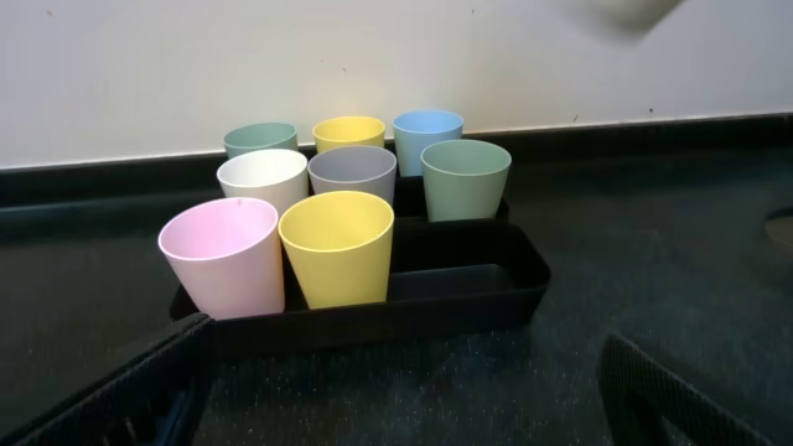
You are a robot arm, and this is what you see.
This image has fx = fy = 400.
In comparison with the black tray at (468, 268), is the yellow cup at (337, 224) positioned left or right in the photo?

Left.

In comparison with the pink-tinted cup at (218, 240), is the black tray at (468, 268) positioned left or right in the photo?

Right.

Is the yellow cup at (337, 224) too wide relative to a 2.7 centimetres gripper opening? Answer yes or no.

Yes.

